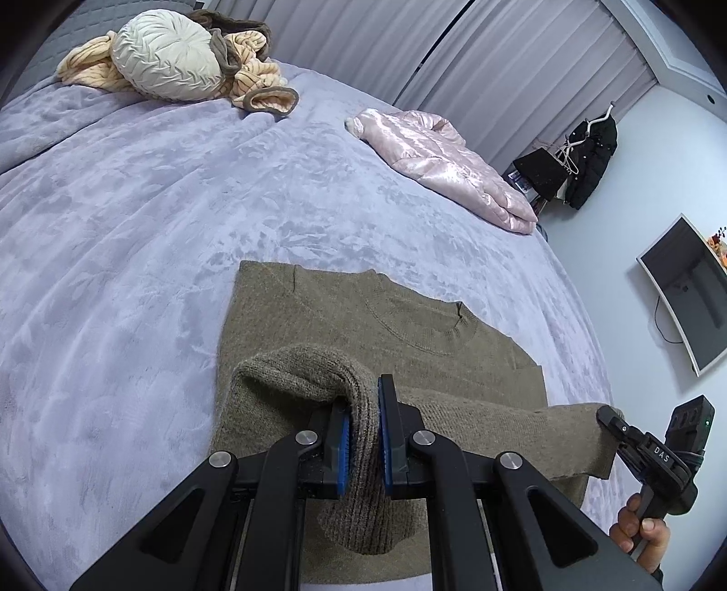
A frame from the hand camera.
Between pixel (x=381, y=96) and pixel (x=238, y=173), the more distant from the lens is pixel (x=381, y=96).
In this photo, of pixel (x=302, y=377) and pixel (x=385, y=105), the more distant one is pixel (x=385, y=105).
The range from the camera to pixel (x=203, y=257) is 24.1 cm.
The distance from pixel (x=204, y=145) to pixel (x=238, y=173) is 12.2 cm.
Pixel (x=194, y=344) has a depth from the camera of 19.6 cm.
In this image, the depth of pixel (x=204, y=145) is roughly 34.5 cm.
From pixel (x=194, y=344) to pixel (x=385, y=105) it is 128.8 cm.
